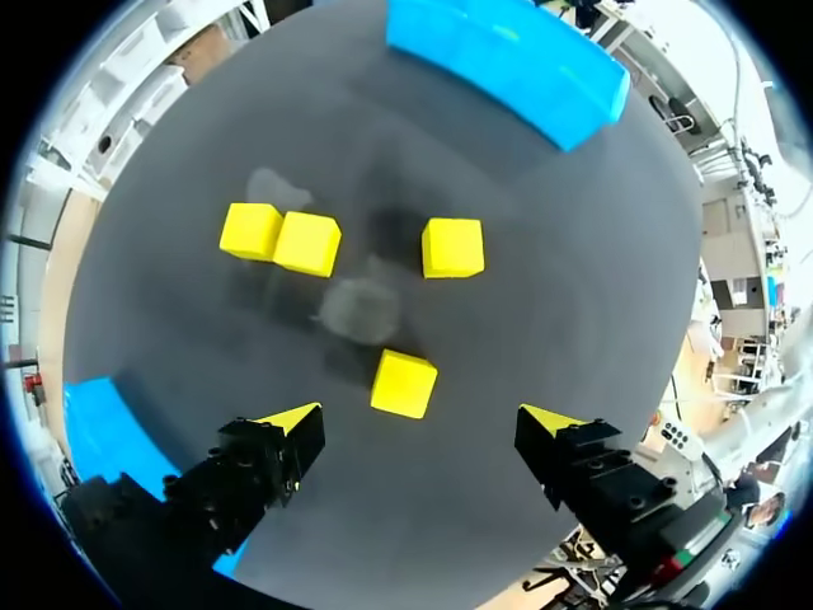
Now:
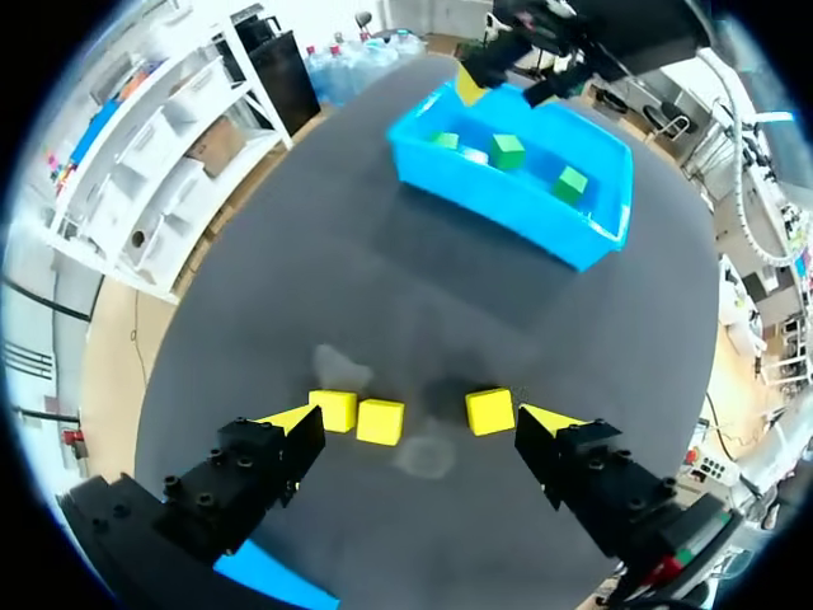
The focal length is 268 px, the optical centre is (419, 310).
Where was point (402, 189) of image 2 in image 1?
[388, 50]
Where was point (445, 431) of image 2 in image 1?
[389, 274]
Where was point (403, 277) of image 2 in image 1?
[370, 112]
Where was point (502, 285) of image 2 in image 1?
[479, 137]
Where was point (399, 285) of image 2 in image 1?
[364, 117]
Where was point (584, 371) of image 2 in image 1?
[565, 249]
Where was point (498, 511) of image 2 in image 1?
[450, 409]
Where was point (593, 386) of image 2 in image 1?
[574, 271]
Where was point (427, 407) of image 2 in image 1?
[370, 241]
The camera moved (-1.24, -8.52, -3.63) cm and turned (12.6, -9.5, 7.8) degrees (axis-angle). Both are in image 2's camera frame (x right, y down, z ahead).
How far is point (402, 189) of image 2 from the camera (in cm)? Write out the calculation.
Match in image 1: (388, 50)
Lens distortion: too large to triangulate
Estimated depth: about 27.3 cm
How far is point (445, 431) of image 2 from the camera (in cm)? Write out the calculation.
Match in image 1: (389, 274)
Lens distortion: too large to triangulate
Estimated depth: about 21.0 cm
